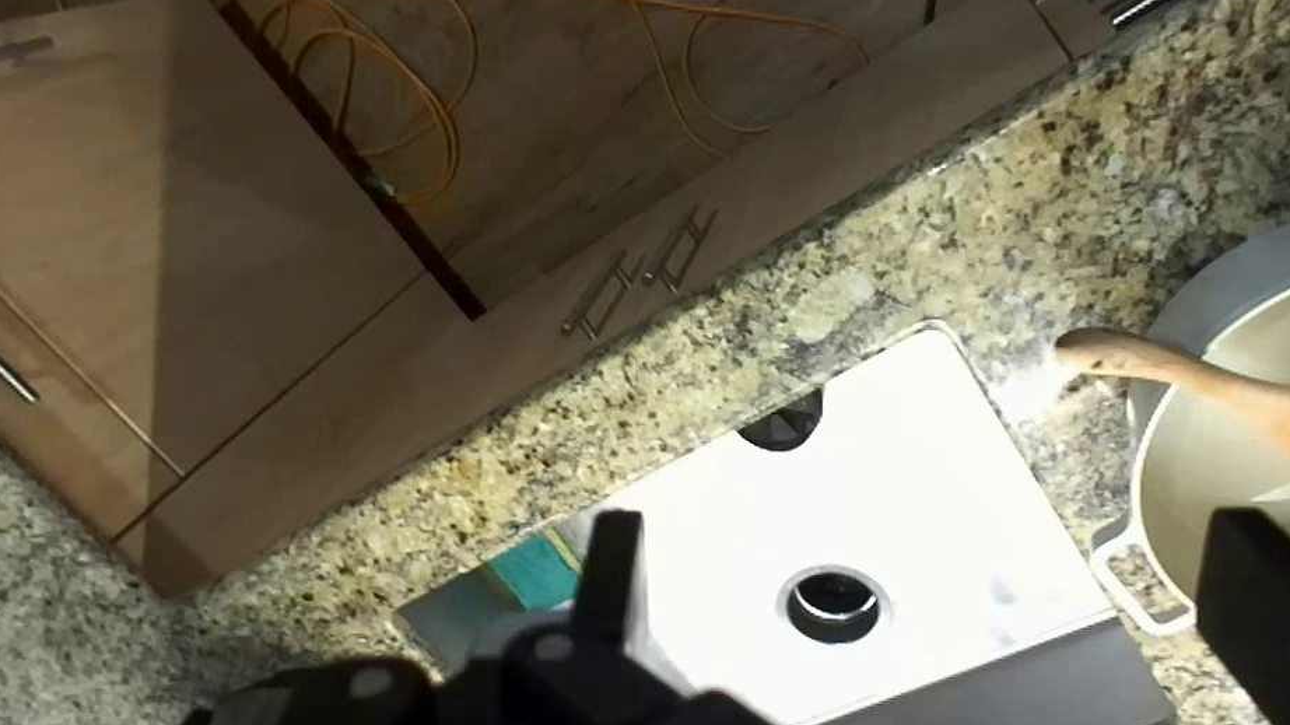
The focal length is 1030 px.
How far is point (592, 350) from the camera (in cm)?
71.2
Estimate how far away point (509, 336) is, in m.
1.09
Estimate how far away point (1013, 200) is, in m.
0.60
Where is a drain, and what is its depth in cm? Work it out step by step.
Pixel: (835, 603)
Edge pixels: (782, 606), (884, 606)
Apparent size = 884 - 782 = 102 px
True size ≈ 9.7 cm
Depth = focal length × true size / apparent size = 1030 × 9.7 / 102 = 98.0 cm
